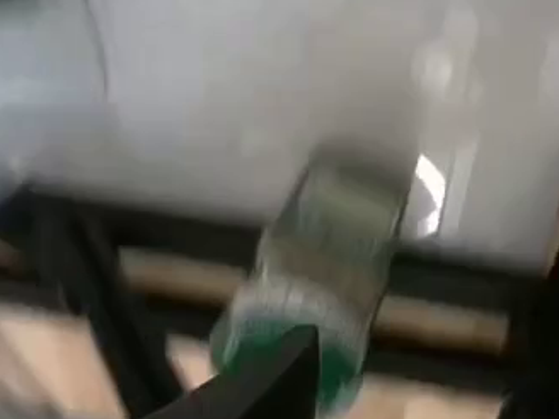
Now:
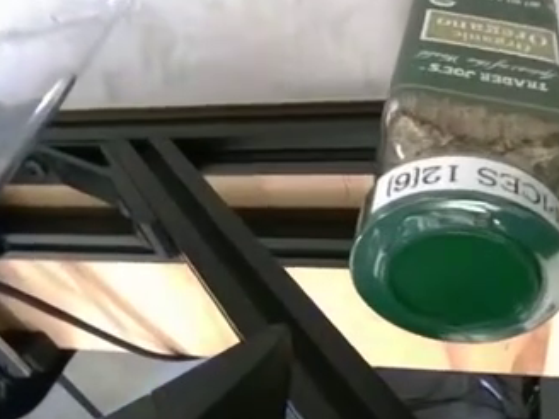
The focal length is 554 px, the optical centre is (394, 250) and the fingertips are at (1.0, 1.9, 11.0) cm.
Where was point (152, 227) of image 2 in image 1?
[65, 290]
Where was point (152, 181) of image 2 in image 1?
[76, 252]
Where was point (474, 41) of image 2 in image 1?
[335, 214]
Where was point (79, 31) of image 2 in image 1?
[52, 141]
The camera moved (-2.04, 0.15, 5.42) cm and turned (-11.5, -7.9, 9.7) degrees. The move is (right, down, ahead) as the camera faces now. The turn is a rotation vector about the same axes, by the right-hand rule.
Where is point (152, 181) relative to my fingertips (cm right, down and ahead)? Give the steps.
Same point in image 1: (76, 252)
Lens distortion: too large to triangulate
Depth: about 18.8 cm
Right of the camera = (x - centre x) * depth / focal length = (152 - 394) * 18.8 / 554 = -8.2 cm
Down from the camera = (y - centre y) * depth / focal length = (181 - 250) * 18.8 / 554 = -2.3 cm
From the fingertips = (right, down, depth) - fingertips = (-8.2, -2.3, 18.8) - (1.0, 1.9, 11.0) = (-9.2, -4.2, 7.8) cm
Would closing now pinch that exact spot? no
